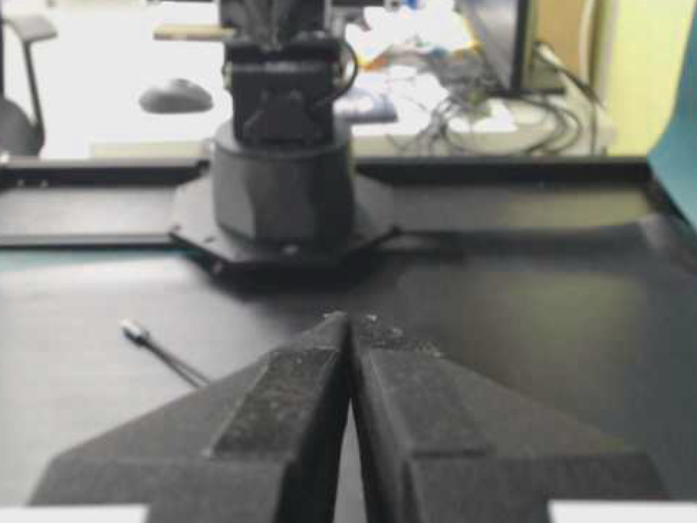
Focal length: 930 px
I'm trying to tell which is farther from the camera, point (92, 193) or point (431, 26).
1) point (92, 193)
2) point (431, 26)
2

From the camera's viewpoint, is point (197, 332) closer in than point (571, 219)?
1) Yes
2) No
1

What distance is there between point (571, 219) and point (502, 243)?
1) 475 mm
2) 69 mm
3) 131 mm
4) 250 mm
2

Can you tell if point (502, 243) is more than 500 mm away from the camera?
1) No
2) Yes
2

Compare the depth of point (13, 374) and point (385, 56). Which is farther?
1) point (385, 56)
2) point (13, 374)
1

